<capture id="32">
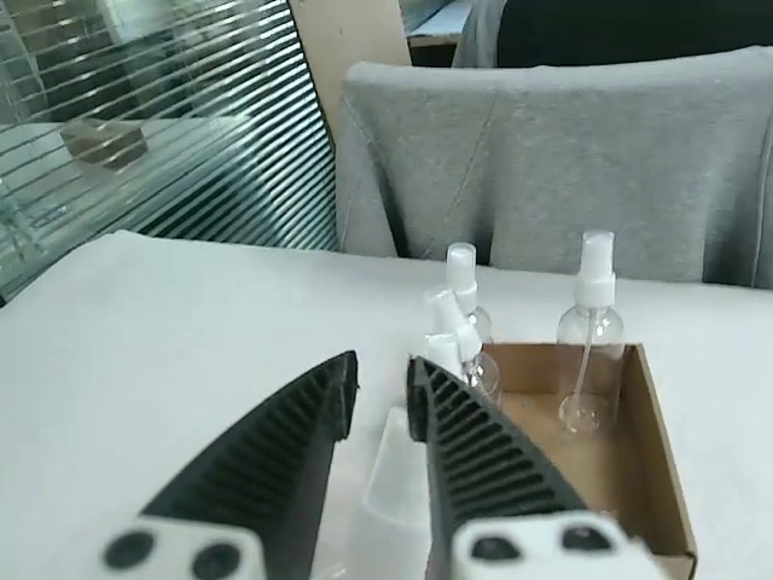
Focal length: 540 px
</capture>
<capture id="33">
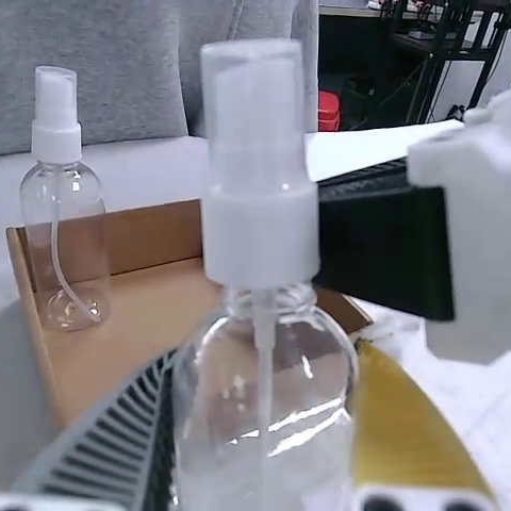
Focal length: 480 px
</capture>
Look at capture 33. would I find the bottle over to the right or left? Left.
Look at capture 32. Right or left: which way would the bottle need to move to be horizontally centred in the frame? Left.
